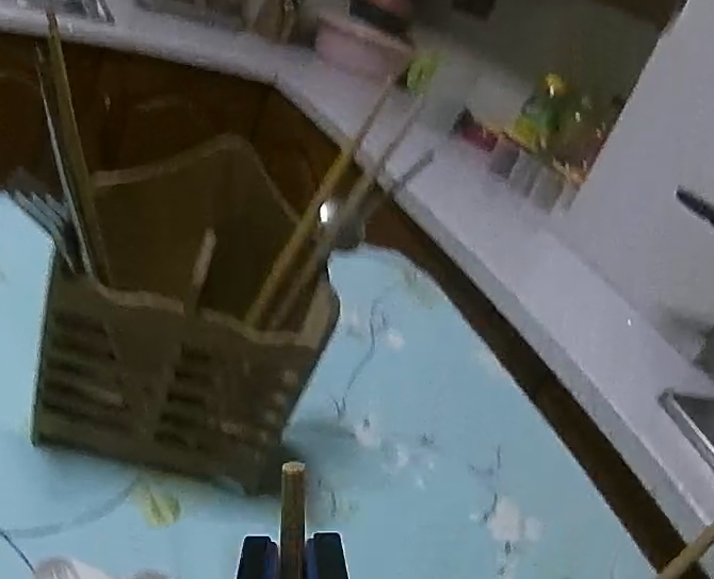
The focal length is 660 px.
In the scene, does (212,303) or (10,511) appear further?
(212,303)

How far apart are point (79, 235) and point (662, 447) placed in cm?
54.0

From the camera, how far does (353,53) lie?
166.8 centimetres

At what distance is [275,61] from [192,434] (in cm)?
123.7

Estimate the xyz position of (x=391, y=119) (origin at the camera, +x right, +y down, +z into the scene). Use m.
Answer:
(0.074, -0.347, 1.312)

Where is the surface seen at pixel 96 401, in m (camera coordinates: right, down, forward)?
(-0.142, 0.059, 0.335)

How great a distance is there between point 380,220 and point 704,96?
543 mm

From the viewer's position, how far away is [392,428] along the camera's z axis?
0.51 metres

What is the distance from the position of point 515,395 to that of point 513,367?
3.16 inches

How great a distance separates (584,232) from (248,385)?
0.84 m

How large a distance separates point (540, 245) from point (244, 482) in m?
0.71

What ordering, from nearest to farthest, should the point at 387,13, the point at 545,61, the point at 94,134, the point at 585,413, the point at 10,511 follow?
the point at 10,511 < the point at 585,413 < the point at 94,134 < the point at 545,61 < the point at 387,13

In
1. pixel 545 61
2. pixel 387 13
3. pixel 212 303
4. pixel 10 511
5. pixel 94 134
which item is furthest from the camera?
pixel 387 13

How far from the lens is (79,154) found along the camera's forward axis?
0.27 m

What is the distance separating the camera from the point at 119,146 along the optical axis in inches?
50.31

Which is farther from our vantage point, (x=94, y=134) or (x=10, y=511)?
(x=94, y=134)

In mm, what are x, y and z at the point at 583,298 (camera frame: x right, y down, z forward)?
(302, 5, 843)

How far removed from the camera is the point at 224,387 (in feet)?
1.12

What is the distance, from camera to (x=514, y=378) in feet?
2.34

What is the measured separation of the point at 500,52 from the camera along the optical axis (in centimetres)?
157.9

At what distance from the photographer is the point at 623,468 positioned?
576 mm

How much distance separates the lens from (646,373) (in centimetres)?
72.5
